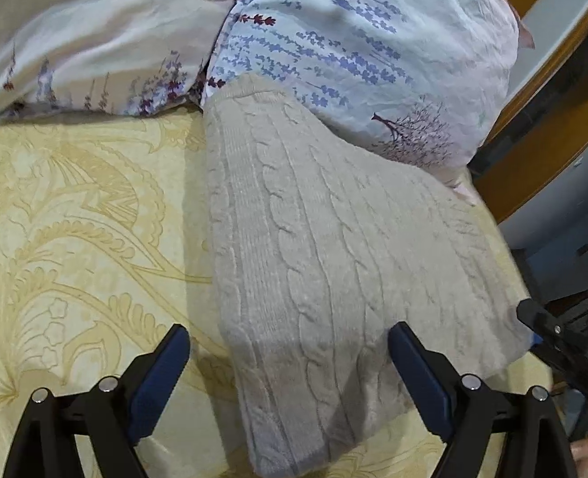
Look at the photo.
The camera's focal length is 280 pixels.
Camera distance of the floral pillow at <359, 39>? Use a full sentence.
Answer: The distance from the camera to the floral pillow at <359, 39> is 187mm.
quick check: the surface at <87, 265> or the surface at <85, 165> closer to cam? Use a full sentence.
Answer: The surface at <87, 265> and the surface at <85, 165> differ in depth, and the closer of them is the surface at <87, 265>.
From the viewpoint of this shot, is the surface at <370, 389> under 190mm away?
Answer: Yes
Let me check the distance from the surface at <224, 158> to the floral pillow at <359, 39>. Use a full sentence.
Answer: The segment joining the surface at <224, 158> and the floral pillow at <359, 39> has a length of 166mm.
